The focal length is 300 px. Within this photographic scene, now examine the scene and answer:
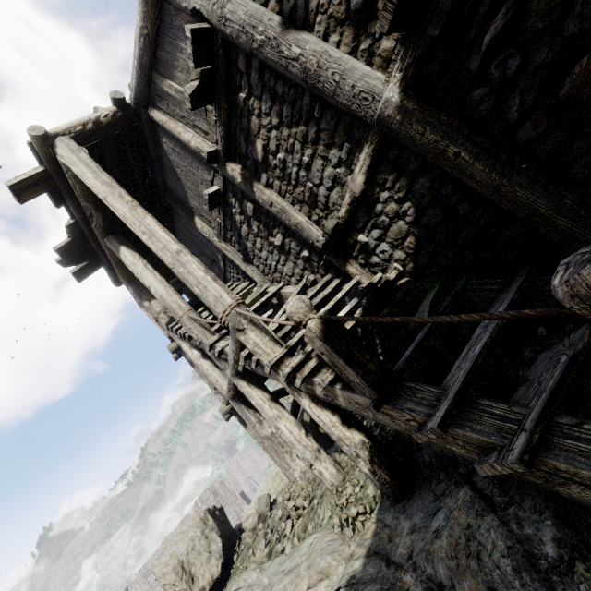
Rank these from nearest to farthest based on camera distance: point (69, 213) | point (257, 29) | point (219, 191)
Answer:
point (257, 29)
point (219, 191)
point (69, 213)

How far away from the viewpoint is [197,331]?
650cm

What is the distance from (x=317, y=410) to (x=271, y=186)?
394 centimetres

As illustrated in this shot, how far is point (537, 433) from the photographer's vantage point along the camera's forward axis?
5.74ft

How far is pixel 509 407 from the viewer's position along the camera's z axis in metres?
2.03

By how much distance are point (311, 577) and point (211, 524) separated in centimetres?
694

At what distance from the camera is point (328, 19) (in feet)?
10.5

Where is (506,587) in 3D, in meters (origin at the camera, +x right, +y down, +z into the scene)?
(1.33, 1.84, 1.86)

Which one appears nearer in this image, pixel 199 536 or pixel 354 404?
pixel 354 404

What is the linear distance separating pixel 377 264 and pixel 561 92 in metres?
2.77

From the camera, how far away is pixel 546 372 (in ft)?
7.14

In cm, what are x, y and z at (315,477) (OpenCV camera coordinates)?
(49, 454, 736)

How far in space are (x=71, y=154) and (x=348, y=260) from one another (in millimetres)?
5534

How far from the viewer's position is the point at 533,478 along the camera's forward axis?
183 centimetres

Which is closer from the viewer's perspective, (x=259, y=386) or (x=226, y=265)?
(x=259, y=386)

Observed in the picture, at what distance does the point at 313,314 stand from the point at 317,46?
120 inches

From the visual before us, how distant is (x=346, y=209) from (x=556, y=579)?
403 centimetres

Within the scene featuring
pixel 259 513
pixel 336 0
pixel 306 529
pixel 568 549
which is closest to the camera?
pixel 568 549

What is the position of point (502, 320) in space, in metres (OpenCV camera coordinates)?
(1.83, 0.22, 2.61)

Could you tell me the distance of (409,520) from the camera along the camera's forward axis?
3.19 m

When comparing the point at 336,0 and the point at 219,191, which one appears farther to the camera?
the point at 219,191

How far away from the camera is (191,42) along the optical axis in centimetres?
415

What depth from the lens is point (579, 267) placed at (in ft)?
3.74
